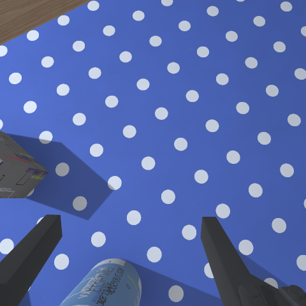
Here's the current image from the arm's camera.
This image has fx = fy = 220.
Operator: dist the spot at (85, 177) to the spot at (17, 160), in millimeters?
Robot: 64 millimeters.
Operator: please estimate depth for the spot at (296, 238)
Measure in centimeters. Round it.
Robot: 22 centimeters.
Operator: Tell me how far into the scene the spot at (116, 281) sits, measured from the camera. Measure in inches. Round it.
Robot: 6 inches.
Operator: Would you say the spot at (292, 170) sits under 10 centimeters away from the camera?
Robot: No.
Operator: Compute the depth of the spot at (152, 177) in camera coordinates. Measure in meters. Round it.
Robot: 0.23 meters.
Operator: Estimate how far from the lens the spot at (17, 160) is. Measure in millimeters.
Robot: 192 millimeters.
